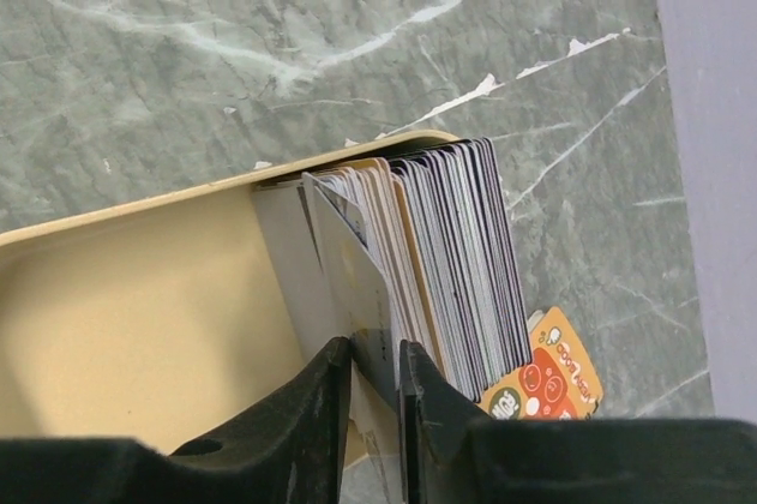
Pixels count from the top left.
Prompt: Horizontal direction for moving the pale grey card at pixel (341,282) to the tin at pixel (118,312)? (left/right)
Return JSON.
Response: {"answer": "left"}

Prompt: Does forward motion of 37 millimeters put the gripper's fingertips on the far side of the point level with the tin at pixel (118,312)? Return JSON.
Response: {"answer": true}

